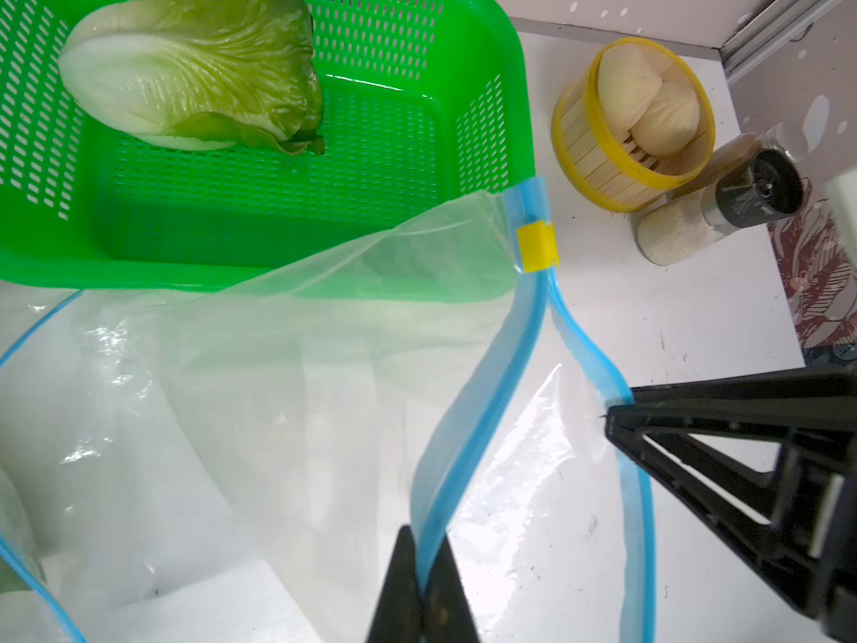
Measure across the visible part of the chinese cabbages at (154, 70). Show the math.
Actual size ≈ 17.2 cm
Edge pixels: (59, 70), (315, 70)
Apparent size = 315 - 59 = 256 px
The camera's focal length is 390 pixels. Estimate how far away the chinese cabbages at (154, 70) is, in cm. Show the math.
Distance from the camera = focal length × actual size / apparent size = 390 × 17.2 / 256 = 26.2 cm
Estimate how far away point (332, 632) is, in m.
0.295
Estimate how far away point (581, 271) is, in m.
0.423
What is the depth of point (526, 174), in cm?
30.8
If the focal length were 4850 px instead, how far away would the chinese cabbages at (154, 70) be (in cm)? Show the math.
Distance from the camera = focal length × actual size / apparent size = 4850 × 17.2 / 256 = 325.9 cm
